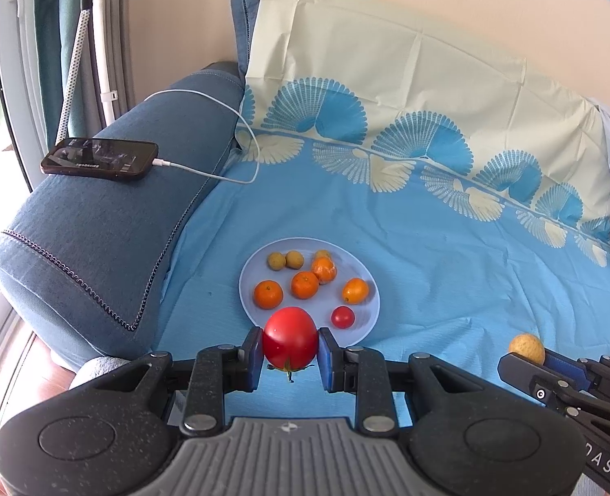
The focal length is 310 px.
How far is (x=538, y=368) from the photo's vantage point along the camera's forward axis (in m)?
0.118

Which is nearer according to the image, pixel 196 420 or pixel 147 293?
pixel 196 420

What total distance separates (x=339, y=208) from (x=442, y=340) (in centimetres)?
30.2

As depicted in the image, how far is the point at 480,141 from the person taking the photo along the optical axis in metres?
0.664

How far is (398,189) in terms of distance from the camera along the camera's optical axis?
0.656 m

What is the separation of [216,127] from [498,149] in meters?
0.688

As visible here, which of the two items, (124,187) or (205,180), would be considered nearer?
(124,187)

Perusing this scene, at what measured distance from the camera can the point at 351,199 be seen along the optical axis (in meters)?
0.589

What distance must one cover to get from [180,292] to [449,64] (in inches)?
29.86

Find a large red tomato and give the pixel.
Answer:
[290, 337]

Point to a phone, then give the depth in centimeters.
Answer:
[99, 158], 29.9 centimeters

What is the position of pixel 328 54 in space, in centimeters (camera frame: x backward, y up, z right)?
(-59.9, 44.9, 5.9)

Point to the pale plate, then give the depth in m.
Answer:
(365,327), 0.380 m

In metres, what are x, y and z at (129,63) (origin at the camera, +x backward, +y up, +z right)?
(-0.751, 0.631, -0.577)

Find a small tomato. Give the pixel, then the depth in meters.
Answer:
(343,317), 0.379 meters

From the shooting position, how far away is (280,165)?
0.649 metres

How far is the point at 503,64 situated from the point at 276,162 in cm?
65.7

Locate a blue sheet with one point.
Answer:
[463, 282]

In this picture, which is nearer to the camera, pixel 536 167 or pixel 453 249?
pixel 453 249

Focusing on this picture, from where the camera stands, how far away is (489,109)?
0.625 m

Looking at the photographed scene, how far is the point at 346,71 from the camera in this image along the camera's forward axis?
622 mm

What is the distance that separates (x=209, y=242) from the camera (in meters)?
0.458
